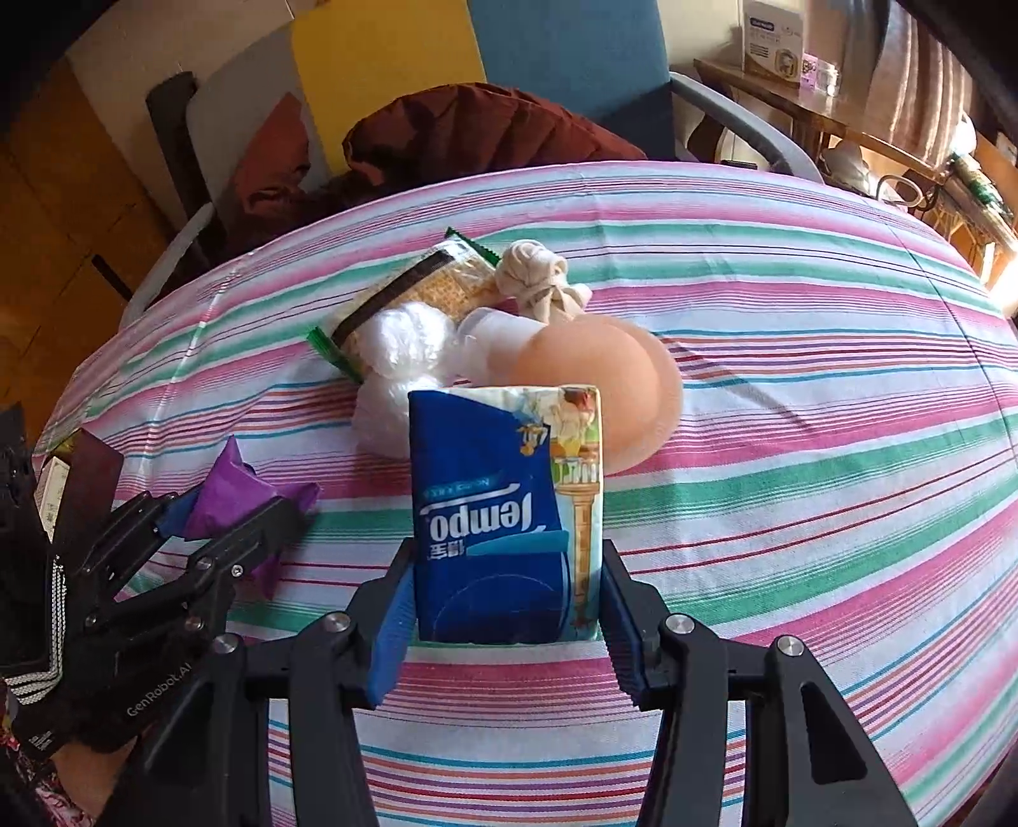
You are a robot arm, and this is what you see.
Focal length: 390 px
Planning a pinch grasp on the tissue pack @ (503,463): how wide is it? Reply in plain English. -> Just about 5.0 centimetres.
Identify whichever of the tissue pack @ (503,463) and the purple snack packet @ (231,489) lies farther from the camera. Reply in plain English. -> It would be the purple snack packet.
